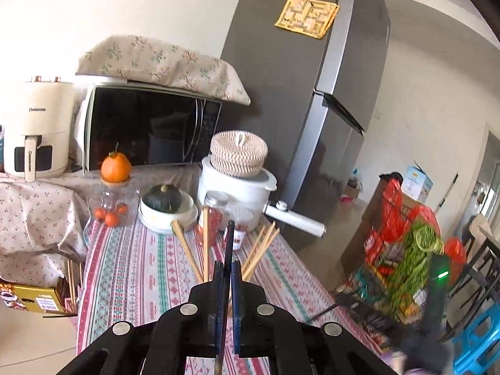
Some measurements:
1. The gripper's maximum opening is 8 cm. Is the green squash seen at (163, 198) narrow enough to go between the fingers? (yes/no)
No.
2. How should the microwave seen at (154, 124) be displaced, using the camera's left/right, up/down and forward/back directions, so that it sits where the green squash seen at (163, 198) is? I need it in centimetres. Count right and up and forward as positive.
5.2, -22.9, -3.0
